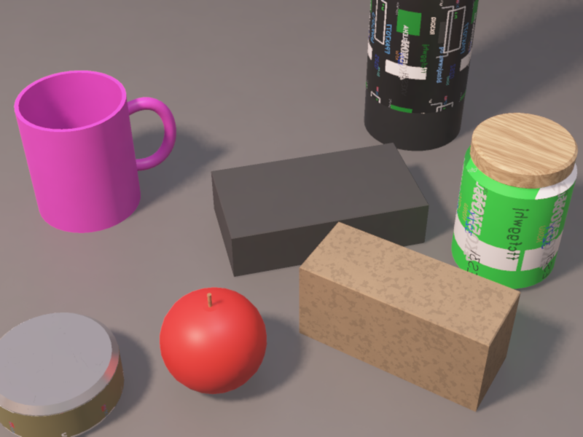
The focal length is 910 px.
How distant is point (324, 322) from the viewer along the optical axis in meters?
0.619

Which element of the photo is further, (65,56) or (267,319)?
(65,56)

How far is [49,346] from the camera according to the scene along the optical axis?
588 millimetres

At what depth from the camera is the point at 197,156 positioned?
799mm

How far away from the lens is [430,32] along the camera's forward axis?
72.6 centimetres

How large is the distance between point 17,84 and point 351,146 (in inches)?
13.21

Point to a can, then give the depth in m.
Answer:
[58, 376], 0.569 m

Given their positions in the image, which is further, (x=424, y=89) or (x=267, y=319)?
(x=424, y=89)

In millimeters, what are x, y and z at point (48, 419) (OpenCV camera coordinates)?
(-147, 122, 554)

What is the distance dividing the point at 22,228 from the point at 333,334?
275 mm

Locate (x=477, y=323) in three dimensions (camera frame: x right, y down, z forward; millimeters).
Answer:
(114, 64, 561)

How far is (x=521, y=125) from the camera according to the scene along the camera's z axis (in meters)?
0.640

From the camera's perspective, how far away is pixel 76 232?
72.3 centimetres

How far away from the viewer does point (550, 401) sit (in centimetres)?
59.6

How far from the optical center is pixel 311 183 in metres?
0.705

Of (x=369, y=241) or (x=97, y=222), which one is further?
(x=97, y=222)

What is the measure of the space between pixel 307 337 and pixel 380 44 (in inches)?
10.31

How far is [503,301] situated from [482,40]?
17.55 inches
